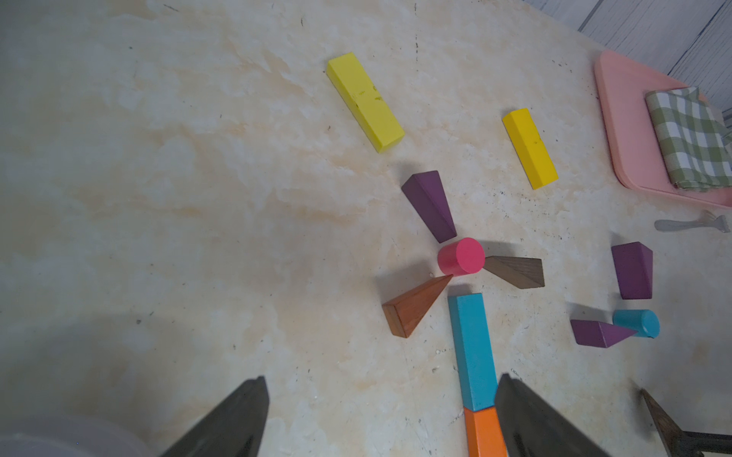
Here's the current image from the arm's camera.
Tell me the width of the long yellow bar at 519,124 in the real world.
That'd be about 1.2 in.

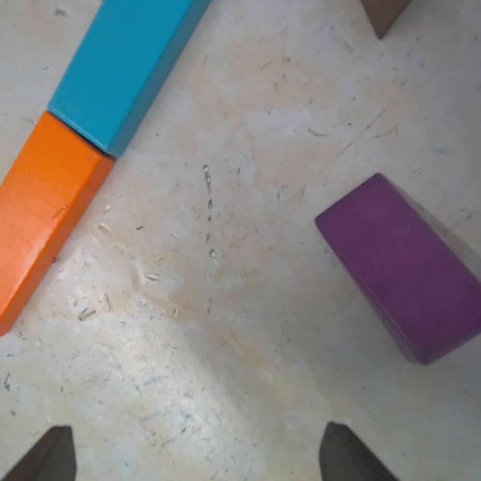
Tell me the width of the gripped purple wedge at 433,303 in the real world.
That'd be about 1.2 in.

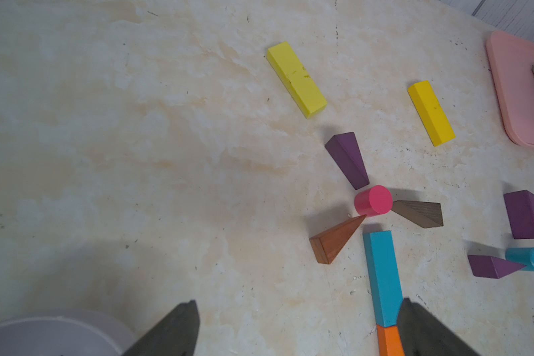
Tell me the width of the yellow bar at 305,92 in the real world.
That'd be about 1.2 in.

